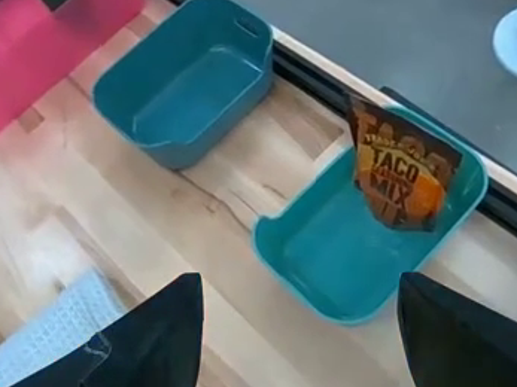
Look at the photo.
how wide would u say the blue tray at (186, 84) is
approximately 11.3 cm
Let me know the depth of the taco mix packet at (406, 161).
approximately 30.6 cm
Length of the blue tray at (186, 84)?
approximately 16.2 cm
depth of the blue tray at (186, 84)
approximately 47.4 cm
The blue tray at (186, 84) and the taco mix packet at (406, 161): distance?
approximately 25.4 cm
